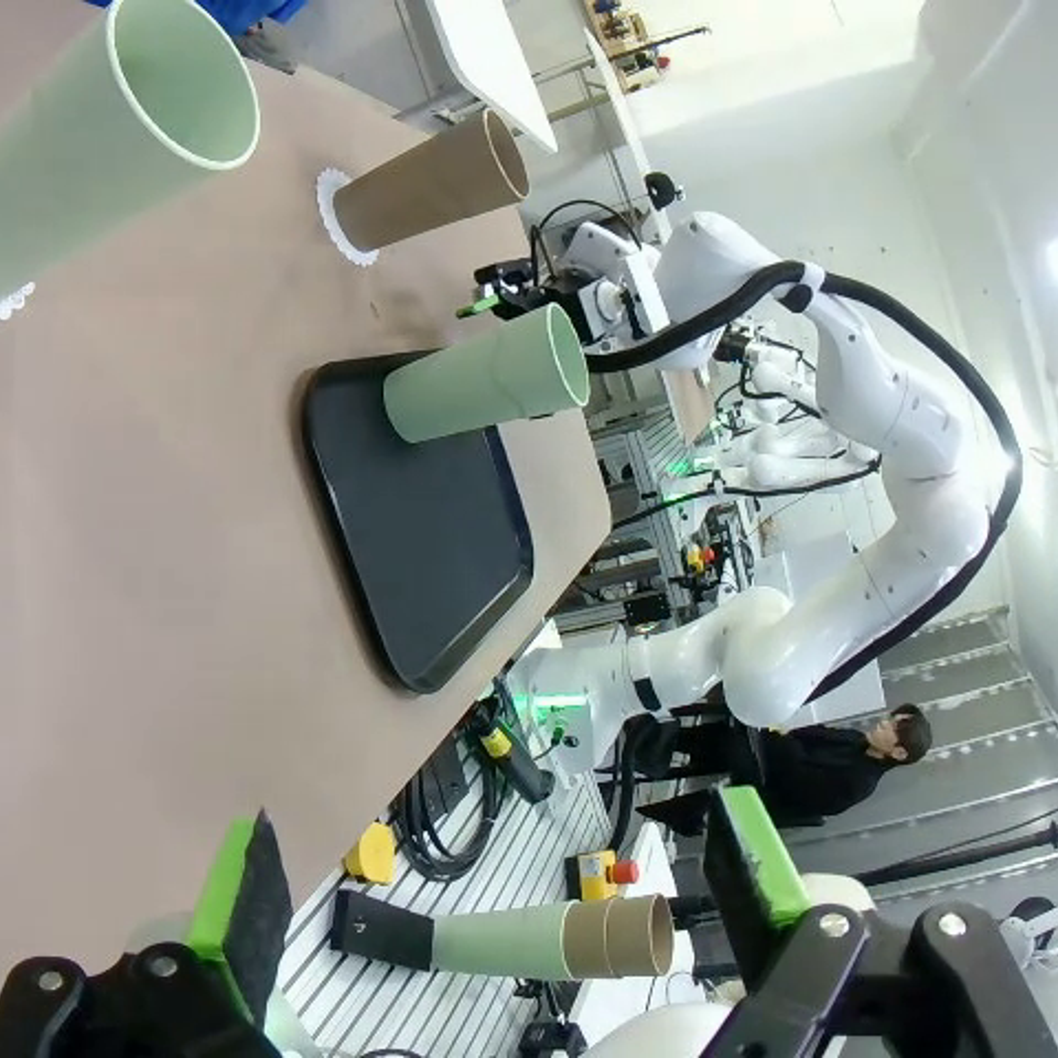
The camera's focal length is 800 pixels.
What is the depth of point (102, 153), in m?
0.23
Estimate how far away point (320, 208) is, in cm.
63.0
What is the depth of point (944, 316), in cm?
449.1
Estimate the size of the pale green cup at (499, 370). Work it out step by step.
True span ≈ 16.9 cm
Opposite edges: (385, 395), (583, 352)
Apparent span = √((583 − 385)² + (395 − 352)²) = 203 px
